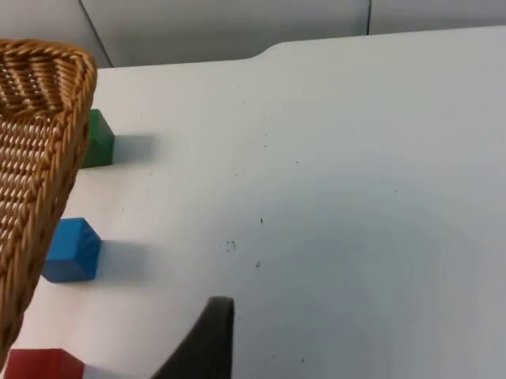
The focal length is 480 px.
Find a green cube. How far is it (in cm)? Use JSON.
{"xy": [99, 141], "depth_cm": 57.9}
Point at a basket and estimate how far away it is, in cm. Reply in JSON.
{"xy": [32, 151], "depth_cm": 37.2}
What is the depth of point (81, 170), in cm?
60.8
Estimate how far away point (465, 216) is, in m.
0.51
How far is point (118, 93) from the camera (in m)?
0.68
